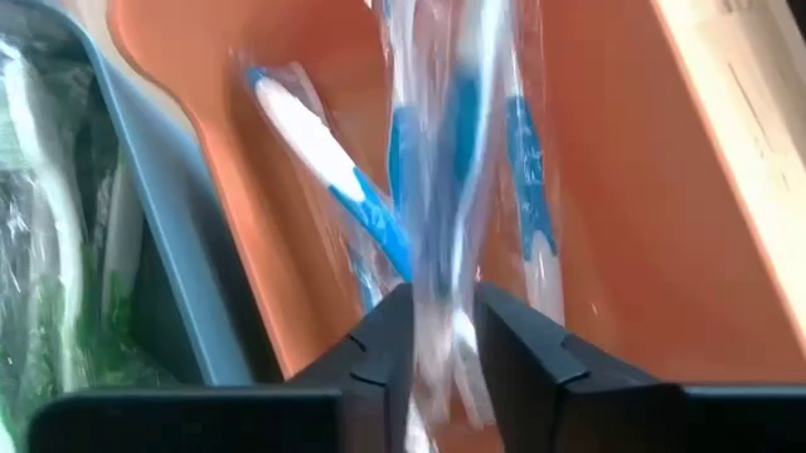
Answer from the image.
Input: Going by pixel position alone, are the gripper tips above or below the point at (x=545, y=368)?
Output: Above.
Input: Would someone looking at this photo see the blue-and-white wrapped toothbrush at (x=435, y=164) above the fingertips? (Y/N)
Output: Y.
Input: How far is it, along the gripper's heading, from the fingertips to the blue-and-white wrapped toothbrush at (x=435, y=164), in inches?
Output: Approximately 0.6 inches.
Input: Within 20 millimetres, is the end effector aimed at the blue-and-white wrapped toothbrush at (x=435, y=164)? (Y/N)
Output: N
